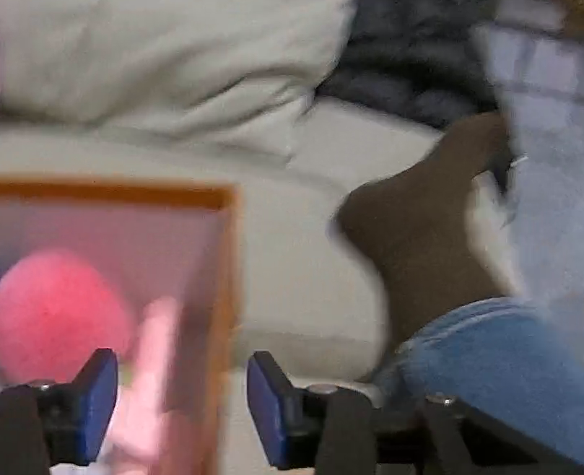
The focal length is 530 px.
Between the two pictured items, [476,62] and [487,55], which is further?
[487,55]

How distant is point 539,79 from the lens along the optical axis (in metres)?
1.904

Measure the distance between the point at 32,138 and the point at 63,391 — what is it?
1.526ft

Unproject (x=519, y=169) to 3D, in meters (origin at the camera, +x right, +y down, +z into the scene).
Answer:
(0.622, -0.178, 1.366)

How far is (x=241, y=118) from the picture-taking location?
19.02 inches

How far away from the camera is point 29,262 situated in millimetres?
261

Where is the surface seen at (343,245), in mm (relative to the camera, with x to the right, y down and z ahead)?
(41, 6, 428)

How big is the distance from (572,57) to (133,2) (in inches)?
92.92

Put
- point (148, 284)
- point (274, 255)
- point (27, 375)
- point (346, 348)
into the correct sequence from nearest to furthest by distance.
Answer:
point (27, 375)
point (148, 284)
point (346, 348)
point (274, 255)

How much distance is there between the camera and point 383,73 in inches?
23.57

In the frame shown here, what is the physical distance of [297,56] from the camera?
501mm

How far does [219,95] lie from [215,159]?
60 millimetres

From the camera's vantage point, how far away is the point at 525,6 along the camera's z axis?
268.6 cm

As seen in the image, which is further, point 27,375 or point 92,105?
point 92,105

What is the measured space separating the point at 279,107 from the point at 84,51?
0.199 m

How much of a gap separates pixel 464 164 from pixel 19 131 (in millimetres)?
432

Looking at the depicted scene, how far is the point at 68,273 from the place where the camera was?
0.862ft

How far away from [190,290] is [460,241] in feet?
0.651

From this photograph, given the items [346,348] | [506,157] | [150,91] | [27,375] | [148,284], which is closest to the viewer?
[27,375]

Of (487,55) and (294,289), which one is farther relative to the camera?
(487,55)

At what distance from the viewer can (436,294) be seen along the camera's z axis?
0.341m

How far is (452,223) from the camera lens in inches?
15.76

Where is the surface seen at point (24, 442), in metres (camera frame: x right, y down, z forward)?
(-0.038, 0.030, 0.068)
